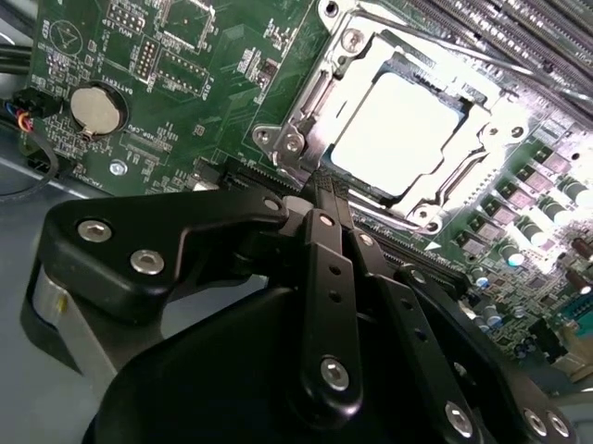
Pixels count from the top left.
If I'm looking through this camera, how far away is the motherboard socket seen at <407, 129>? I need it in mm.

150 mm from the camera.

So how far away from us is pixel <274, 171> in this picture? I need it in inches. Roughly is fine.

It's 7 in away.

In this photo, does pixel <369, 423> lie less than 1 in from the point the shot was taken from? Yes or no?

no

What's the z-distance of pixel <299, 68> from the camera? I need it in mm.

The camera is 146 mm from pixel <299, 68>.

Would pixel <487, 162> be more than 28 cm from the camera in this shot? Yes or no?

no

